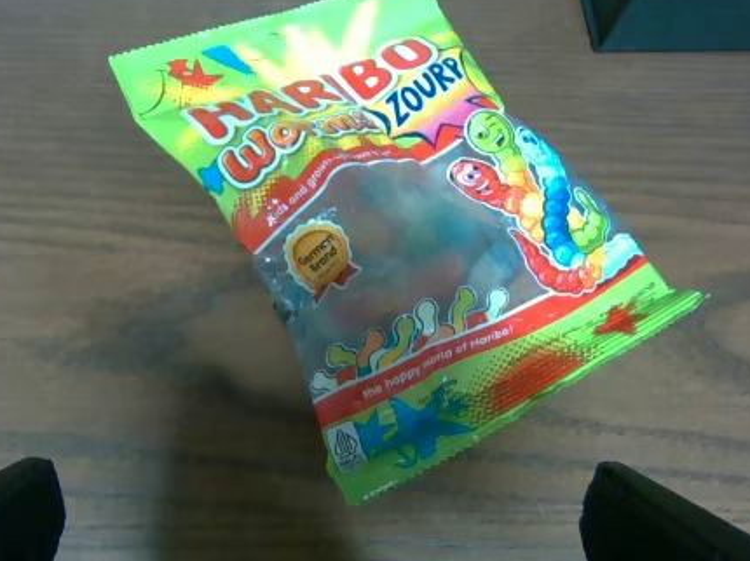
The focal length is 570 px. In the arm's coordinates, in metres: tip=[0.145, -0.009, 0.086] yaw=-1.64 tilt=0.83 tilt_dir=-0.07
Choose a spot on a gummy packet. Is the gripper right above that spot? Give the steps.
Gummy packet: pixel (463, 283)
Going straight down, the gripper lands at: (311, 499)
Offset right in the image ≈ 0.047 m
Offset up in the image ≈ 0.065 m
Image right, in the arm's axes = (cos(yaw), sin(yaw)) = (cos(-1.64), sin(-1.64)) = (-0.069, -0.998)
Image up, in the arm's axes = (-sin(yaw), cos(yaw)) = (0.998, -0.069)
Move = offset right * image right + offset up * image up = 0.047 * (-0.069, -0.998) + 0.065 * (0.998, -0.069) = (0.062, -0.051) m
Target = tip + move = (0.145, -0.009) + (0.062, -0.051) = (0.207, -0.060) m
Distance to move = sqrt(0.062^2 + (-0.051)^2) = 0.080 m
Lined up (within 0.02 m)? 0.080 >= 0.02, so no
